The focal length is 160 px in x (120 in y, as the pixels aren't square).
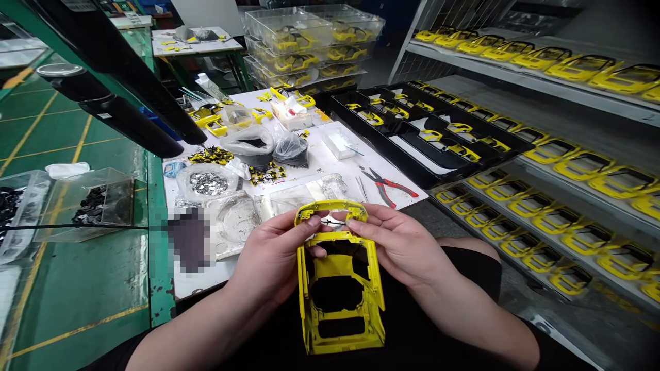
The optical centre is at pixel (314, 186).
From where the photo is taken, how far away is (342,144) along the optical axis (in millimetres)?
502

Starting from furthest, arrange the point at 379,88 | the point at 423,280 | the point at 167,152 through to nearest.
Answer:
1. the point at 379,88
2. the point at 167,152
3. the point at 423,280

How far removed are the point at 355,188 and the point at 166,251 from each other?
1.513ft

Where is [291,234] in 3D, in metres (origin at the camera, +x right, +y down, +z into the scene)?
(-0.027, 0.075, 0.193)

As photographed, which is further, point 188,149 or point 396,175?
point 188,149

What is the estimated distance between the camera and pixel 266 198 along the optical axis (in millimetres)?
400

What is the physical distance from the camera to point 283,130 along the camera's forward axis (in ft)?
1.356

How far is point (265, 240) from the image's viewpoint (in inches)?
7.58

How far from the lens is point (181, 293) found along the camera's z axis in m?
0.299

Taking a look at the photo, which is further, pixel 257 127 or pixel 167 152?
pixel 167 152

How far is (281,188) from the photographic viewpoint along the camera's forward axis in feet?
1.376

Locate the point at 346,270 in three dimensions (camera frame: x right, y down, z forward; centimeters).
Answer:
(4.9, 16.5, 24.2)

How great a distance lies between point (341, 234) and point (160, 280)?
0.390 metres

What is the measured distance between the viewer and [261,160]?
0.440m

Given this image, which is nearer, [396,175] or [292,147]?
[292,147]

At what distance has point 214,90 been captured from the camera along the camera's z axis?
627 mm

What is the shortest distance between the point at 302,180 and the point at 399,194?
25.9 cm

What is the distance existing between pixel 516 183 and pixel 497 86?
2.559 feet

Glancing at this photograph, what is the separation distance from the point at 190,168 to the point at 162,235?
0.223 metres

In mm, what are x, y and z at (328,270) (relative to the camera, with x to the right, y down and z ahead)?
(22, 164, 242)

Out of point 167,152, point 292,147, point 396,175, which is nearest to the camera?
point 292,147

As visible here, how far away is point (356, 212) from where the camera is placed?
0.213 meters

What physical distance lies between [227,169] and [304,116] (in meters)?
0.340
